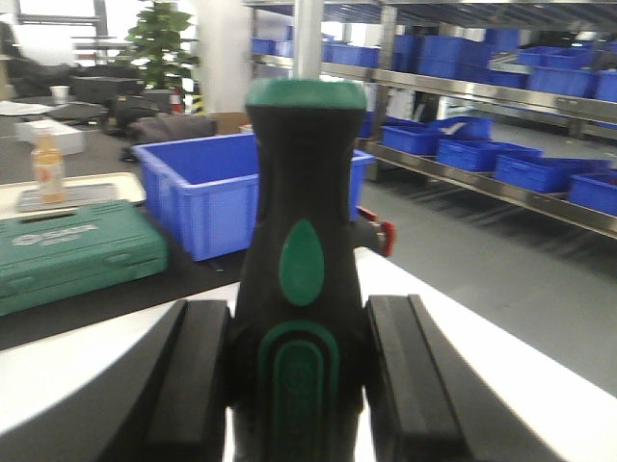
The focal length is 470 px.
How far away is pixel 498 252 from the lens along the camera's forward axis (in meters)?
2.676

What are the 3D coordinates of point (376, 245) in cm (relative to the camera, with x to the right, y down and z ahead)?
(18.9, 8.5, 116.7)

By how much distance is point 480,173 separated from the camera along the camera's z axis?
2916mm

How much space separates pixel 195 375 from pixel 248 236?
92.6 centimetres

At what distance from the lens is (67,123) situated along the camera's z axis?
2.053 m

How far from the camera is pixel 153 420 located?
0.075 meters

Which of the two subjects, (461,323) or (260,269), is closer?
(260,269)

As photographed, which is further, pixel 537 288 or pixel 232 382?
pixel 537 288

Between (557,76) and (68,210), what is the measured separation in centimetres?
252.2

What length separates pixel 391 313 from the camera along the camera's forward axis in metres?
0.102

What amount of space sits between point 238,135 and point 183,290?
0.506 metres

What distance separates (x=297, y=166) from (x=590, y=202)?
8.862 ft

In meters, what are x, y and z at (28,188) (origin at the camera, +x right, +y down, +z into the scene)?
(-0.729, -0.063, 1.288)

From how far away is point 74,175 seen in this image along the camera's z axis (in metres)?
1.458

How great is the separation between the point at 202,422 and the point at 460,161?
3134 millimetres

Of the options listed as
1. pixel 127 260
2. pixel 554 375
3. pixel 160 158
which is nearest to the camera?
pixel 554 375

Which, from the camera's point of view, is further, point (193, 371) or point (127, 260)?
point (127, 260)

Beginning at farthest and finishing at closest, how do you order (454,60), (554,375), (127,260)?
1. (454,60)
2. (127,260)
3. (554,375)

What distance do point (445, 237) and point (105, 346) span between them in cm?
238.8

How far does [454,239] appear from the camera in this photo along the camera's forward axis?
2826mm

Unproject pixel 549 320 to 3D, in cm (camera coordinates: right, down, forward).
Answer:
(108.7, 47.3, 208.9)

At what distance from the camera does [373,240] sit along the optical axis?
1.161 meters

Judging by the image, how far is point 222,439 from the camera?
0.092 metres
